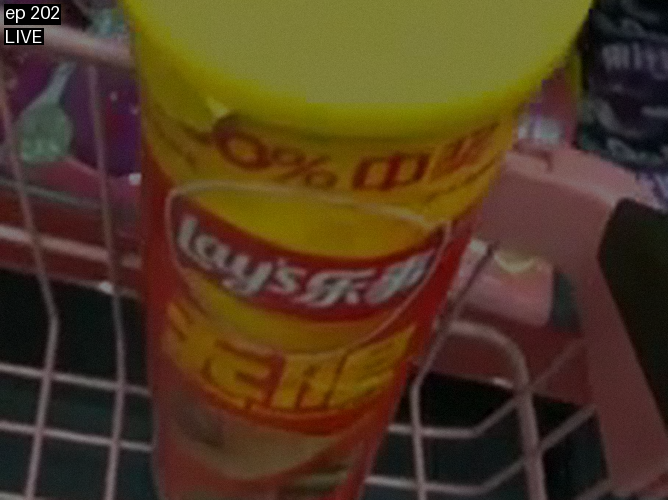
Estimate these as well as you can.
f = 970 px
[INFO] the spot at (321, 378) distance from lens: 18.2 cm
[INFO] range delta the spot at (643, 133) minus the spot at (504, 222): 33.1 cm
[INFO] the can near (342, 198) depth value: 13.7 cm
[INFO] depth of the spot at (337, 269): 15.1 cm
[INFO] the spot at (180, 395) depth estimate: 20.7 cm
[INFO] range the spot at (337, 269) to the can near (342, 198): 1.7 cm
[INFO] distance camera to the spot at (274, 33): 12.5 cm
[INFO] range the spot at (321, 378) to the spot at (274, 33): 7.8 cm
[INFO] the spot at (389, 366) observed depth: 19.2 cm
